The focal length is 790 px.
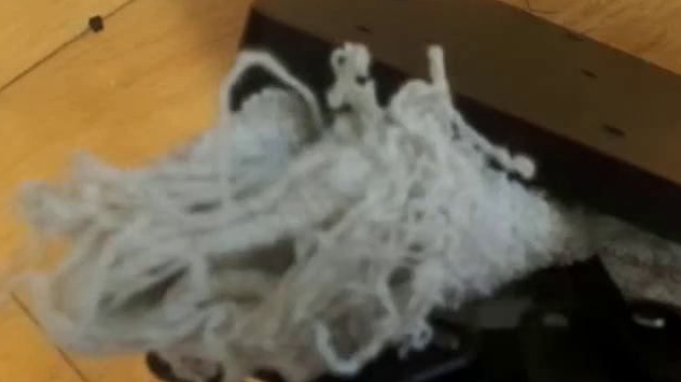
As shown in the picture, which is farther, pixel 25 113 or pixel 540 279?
pixel 25 113

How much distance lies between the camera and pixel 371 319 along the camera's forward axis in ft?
0.384

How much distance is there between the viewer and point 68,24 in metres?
0.285

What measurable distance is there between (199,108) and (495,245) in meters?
0.179

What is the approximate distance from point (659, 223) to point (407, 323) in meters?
0.049

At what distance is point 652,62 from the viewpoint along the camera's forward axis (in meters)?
0.248

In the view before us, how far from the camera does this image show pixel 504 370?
0.117 metres

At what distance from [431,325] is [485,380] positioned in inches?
0.46

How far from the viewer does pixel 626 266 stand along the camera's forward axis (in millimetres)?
141

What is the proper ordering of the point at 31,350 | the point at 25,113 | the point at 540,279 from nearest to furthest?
1. the point at 540,279
2. the point at 25,113
3. the point at 31,350

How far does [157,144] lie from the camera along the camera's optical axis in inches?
11.63

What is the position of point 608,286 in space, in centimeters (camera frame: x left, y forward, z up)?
(-4.7, 13.6, -1.7)

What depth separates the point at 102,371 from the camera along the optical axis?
0.338 meters

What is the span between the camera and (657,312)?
0.409ft

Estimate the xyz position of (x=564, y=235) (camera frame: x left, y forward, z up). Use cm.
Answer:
(-4.0, 13.8, -0.8)

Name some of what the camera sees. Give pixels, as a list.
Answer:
- towel (386,214)
